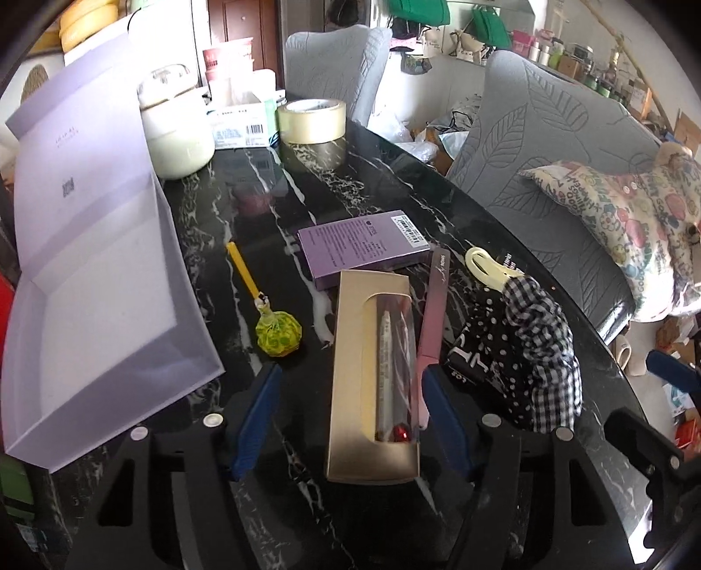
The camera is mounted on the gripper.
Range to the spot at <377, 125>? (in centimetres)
Approximately 160.0 cm.
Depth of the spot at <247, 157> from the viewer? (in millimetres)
Somewhere near 315 mm.
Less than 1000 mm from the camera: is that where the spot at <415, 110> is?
no
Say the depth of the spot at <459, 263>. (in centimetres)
About 20.7 cm.
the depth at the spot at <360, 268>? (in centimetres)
Its depth is about 18.4 cm.
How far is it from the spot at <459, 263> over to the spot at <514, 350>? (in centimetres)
approx 10.1 cm
